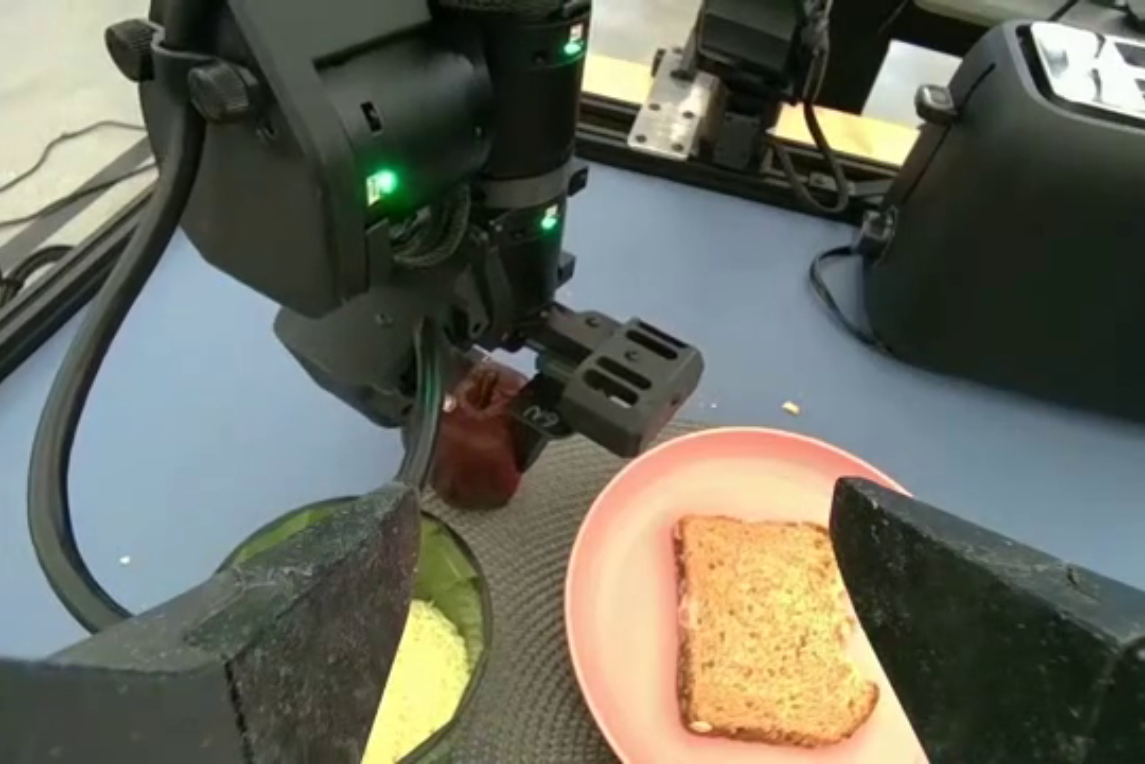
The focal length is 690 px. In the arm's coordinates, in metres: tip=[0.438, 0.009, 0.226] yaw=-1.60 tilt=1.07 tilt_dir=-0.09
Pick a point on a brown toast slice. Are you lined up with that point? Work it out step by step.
Brown toast slice: at (772, 688)
Where the gripper would land if lowered straight down: below the image
Offset right in the image: about 0.096 m
Offset up in the image: about 0.041 m
Image right, in the arm's axes = (cos(yaw), sin(yaw)) = (cos(-1.60), sin(-1.60)) = (-0.029, -1.000)
Image up, in the arm's axes = (-sin(yaw), cos(yaw)) = (1.000, -0.029)
Move = offset right * image right + offset up * image up = 0.096 * (-0.029, -1.000) + 0.041 * (1.000, -0.029) = (0.038, -0.097) m
New position = tip + move = (0.438, 0.009) + (0.038, -0.097) = (0.476, -0.088) m
Length of the move = sqrt(0.038^2 + (-0.097)^2) = 0.104 m
Lined up (within 0.02 m)? 0.104 >= 0.02, so no
